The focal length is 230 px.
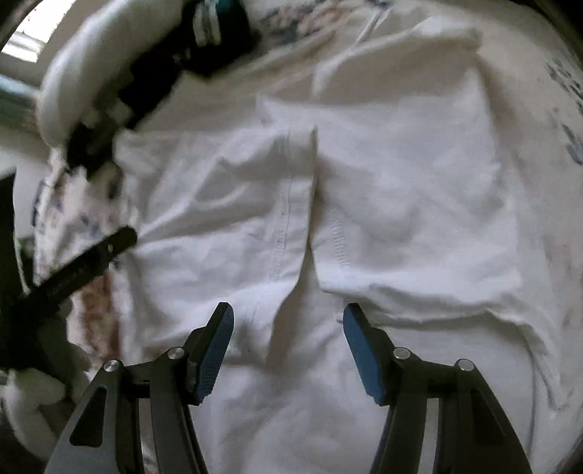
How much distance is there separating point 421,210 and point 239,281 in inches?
4.49

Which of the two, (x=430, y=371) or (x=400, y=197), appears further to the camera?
(x=400, y=197)

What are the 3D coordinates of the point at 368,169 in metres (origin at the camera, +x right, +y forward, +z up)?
(0.044, 0.123, 0.038)

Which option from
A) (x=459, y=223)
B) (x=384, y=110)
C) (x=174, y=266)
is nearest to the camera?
(x=459, y=223)

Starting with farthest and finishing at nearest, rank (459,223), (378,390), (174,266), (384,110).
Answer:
(174,266) → (384,110) → (459,223) → (378,390)

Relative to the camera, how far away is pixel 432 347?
0.098m

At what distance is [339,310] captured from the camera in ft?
0.399

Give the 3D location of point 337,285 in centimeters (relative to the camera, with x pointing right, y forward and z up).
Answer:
(2.4, 11.9, -2.5)

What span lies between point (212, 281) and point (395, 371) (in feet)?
0.395

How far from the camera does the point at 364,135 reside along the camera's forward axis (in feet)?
0.420

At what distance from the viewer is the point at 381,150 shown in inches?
4.87

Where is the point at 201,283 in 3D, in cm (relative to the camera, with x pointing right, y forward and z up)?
(-6.1, 14.8, -3.1)

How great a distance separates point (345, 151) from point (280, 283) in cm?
8.6

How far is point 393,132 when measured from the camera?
0.399ft

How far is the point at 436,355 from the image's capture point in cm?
9.6

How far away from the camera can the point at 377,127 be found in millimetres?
126

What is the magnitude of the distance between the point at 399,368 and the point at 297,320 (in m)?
0.071

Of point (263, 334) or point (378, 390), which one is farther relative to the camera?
point (263, 334)

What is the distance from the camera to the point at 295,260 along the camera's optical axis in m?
0.130

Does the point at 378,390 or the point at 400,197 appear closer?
the point at 378,390

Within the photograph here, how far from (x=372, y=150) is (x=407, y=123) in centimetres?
3.1

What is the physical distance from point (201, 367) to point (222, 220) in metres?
0.098

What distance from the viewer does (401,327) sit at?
109 mm
